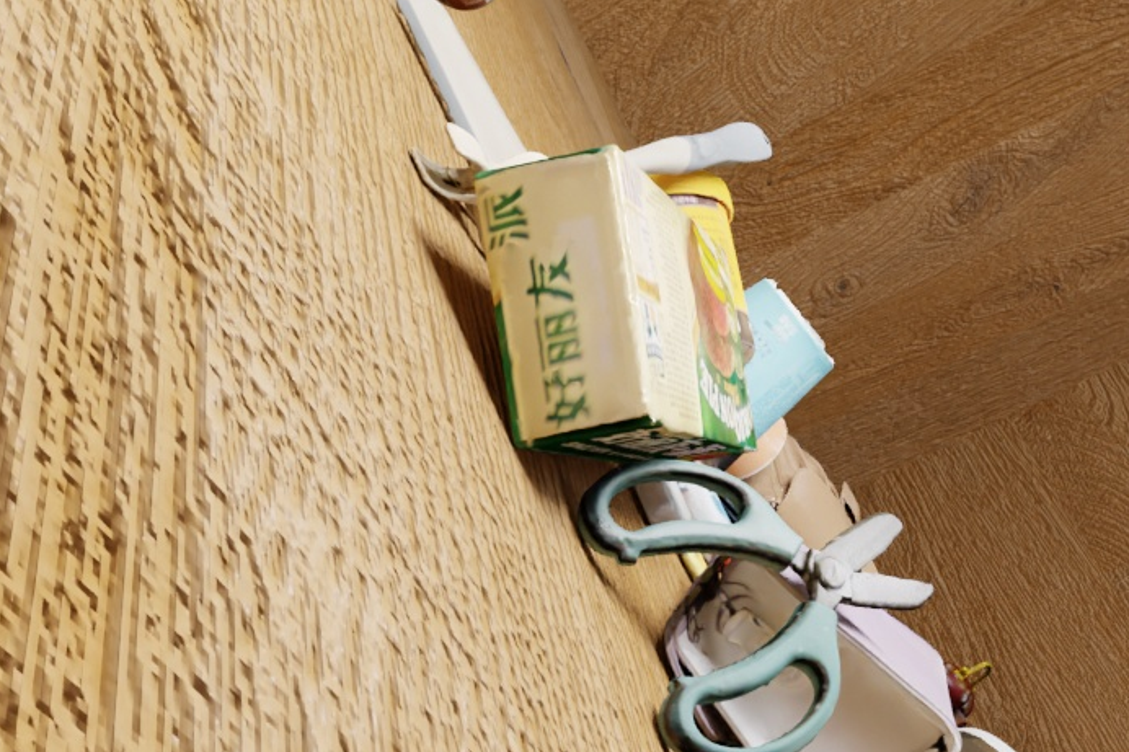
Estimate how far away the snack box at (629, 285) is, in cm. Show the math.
Opposite edges: (611, 147), (611, 460)
True size ≈ 14.6 cm
Size in pixels = 460 - 147 = 313 px
Focal length ≈ 1500 px
Depth = focal length * true size / size in pixels = 1500 * 14.6 / 313 = 70.0 cm
